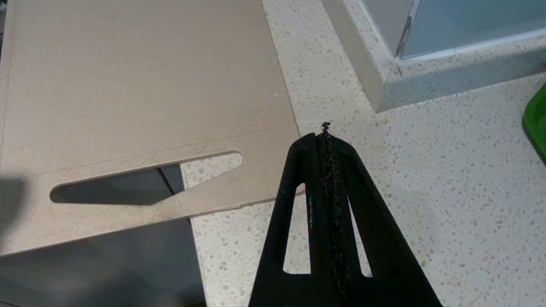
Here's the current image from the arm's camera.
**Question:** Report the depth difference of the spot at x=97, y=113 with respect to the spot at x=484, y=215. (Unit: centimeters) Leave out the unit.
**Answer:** 5.7

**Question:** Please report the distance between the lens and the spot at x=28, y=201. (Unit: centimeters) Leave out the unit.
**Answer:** 31.1

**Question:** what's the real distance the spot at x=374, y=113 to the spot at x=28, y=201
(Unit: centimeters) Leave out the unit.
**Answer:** 27.5

